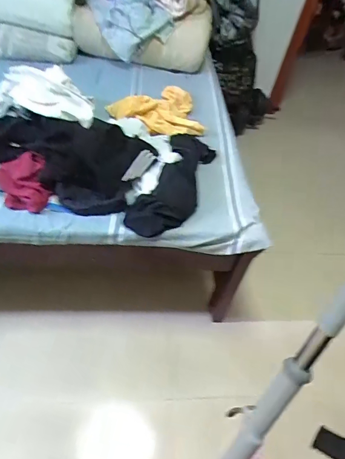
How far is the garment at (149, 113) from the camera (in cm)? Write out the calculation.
Edges: (105, 109), (192, 109)
Actual size: about 31.6 cm
Size in the image = 192 - 105 = 87 px
Focal length: about 350 px
Depth = focal length * actual size / size in the image = 350 * 31.6 / 87 = 127.1 cm
